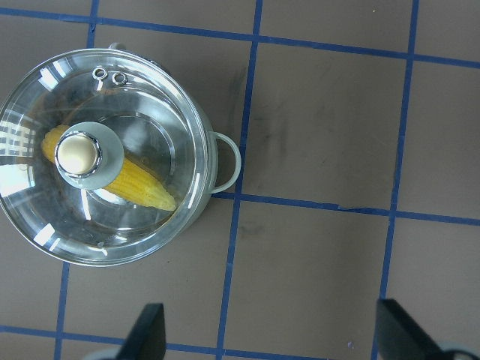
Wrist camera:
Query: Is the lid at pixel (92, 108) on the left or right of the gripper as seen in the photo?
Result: Left
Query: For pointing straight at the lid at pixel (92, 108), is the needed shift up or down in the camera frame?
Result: Up
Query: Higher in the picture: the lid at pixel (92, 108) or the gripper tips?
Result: The lid at pixel (92, 108)
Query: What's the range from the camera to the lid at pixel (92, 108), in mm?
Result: 446 millimeters
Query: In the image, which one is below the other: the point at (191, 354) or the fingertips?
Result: The point at (191, 354)
